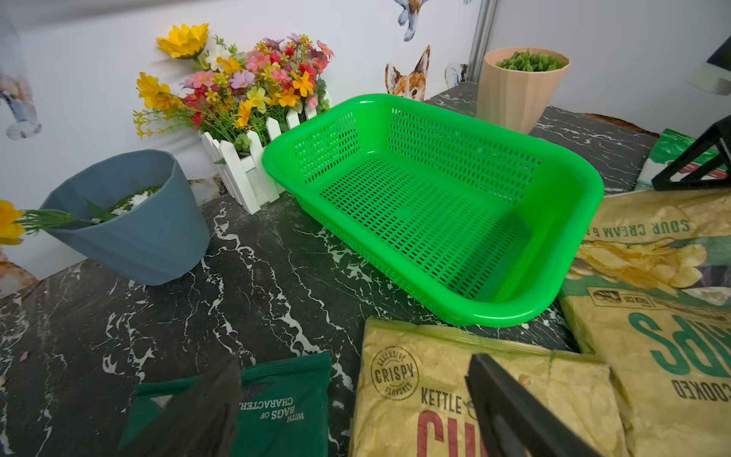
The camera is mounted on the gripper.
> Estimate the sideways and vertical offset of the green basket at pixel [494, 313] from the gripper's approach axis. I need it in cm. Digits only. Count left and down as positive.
-10.3, 5.6
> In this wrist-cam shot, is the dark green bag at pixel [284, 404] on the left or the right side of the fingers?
left
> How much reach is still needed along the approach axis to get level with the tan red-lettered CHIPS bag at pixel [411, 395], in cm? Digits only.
7.8
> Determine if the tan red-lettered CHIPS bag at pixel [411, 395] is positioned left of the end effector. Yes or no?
no
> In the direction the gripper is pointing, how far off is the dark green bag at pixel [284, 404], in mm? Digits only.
73
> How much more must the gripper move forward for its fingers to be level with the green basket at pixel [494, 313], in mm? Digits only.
81
